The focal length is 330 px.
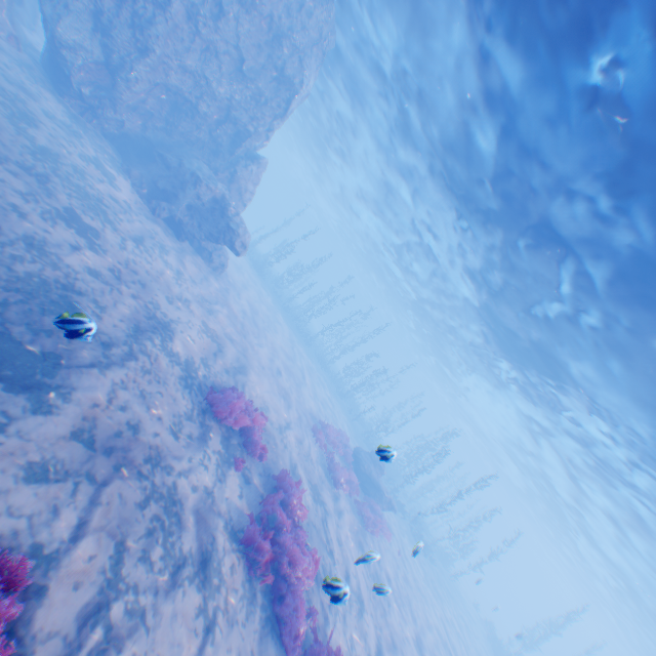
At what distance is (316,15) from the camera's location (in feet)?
53.1

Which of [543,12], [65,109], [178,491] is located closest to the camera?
[178,491]

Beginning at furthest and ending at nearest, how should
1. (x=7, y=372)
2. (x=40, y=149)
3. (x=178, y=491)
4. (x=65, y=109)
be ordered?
(x=65, y=109) → (x=40, y=149) → (x=178, y=491) → (x=7, y=372)

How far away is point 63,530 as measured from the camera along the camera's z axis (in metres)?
4.38

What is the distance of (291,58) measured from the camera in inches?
645

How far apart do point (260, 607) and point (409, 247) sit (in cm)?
2601

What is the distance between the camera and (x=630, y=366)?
1234 centimetres

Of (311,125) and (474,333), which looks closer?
(474,333)

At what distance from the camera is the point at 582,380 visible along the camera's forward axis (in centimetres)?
1586

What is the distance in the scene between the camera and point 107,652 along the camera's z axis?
3.98 m

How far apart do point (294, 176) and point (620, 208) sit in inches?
2733

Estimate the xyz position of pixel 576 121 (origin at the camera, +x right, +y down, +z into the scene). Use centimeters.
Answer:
(666, -553, 879)

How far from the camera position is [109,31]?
12.3 m

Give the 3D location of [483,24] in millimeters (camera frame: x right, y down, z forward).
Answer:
(4535, -8875, 9578)

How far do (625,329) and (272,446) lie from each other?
43.1 ft

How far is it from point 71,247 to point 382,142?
1849 cm

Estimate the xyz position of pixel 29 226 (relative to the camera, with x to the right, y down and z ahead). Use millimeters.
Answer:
(-6576, -2245, 7219)

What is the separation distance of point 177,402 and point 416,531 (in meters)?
28.3

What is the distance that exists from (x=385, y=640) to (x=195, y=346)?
11.6 meters

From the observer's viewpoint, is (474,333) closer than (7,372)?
No

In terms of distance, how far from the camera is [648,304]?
10094 millimetres

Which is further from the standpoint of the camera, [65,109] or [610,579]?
[610,579]

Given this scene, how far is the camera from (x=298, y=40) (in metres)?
16.2
